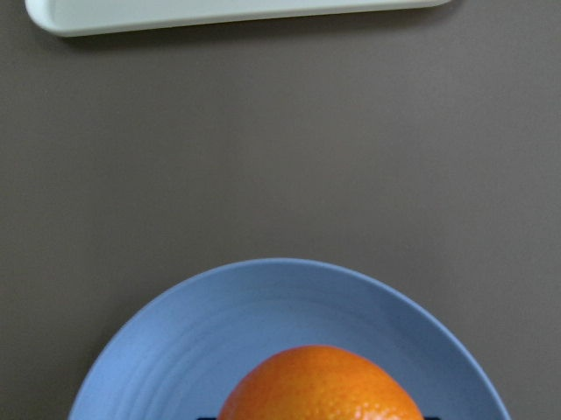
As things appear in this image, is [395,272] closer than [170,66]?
Yes

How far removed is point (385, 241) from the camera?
0.237 metres

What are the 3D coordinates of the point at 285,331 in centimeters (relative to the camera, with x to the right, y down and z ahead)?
(0.2, 6.9, 22.7)

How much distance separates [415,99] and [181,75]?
0.503 feet

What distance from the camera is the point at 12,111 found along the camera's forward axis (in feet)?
0.930

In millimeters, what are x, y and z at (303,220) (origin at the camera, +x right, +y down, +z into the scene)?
(13, 7, 245)

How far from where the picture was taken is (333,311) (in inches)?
8.59

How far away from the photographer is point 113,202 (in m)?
0.262

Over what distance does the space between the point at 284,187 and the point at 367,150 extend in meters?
0.056

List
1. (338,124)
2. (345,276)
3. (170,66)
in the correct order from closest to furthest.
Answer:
(345,276) < (338,124) < (170,66)

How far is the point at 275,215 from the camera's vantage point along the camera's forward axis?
24.7 cm

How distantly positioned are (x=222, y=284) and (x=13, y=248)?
0.151 metres

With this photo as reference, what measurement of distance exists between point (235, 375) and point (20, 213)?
6.99 inches

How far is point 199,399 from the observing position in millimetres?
227

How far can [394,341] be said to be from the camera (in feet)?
0.691

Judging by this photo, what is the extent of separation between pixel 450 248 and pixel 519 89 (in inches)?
4.17

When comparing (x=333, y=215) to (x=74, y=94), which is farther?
(x=74, y=94)

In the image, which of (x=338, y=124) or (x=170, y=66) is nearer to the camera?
(x=338, y=124)

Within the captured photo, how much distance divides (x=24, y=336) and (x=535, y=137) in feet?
1.092

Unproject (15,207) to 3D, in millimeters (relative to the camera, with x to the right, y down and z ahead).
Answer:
(-177, -1, 269)

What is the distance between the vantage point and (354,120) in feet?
0.828

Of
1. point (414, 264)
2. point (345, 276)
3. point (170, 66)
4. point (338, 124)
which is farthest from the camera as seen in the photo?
point (170, 66)

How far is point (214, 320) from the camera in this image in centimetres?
22.9
